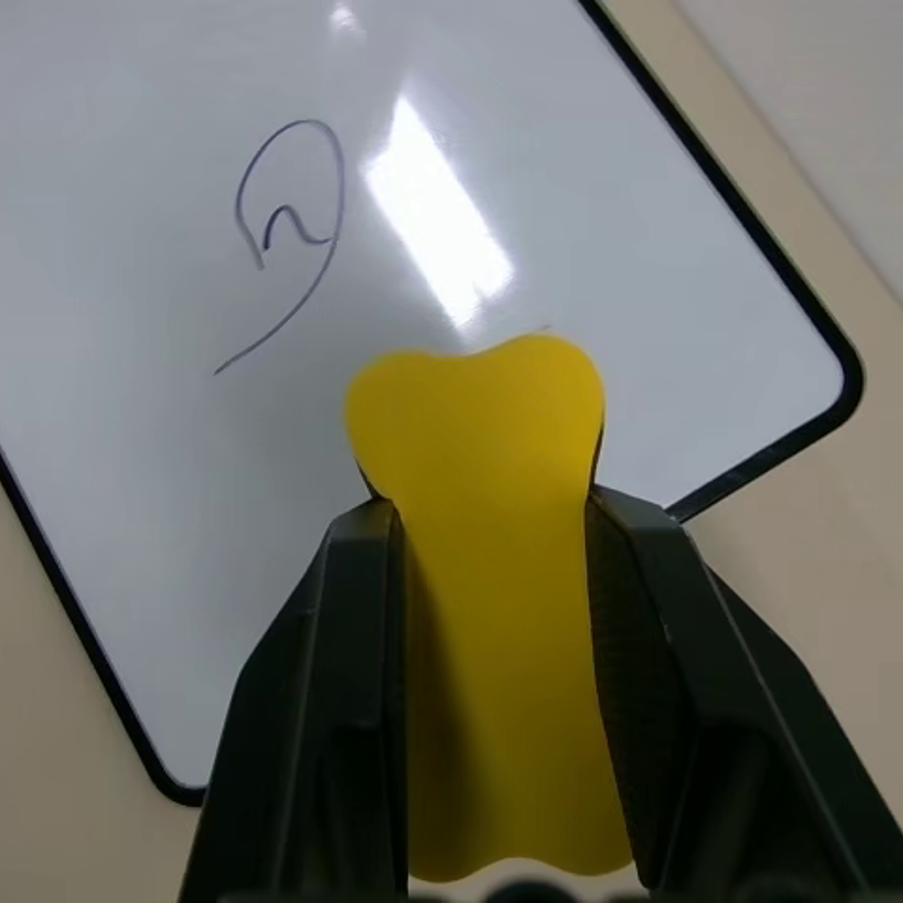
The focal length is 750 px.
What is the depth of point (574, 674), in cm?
9.0
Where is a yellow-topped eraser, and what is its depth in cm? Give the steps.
Pixel: (478, 443)
Edges: (471, 356), (501, 859)
Size in the image = sqrt((501 - 471)**2 + (859 - 356)**2) = 504 px
Real size ~ 6.1 cm
Depth = focal length * real size / size in the image = 750 * 6.1 / 504 = 9.1 cm
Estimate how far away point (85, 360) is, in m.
0.201
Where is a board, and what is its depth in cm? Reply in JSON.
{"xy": [85, 239], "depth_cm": 20.3}
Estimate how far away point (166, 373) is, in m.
0.199
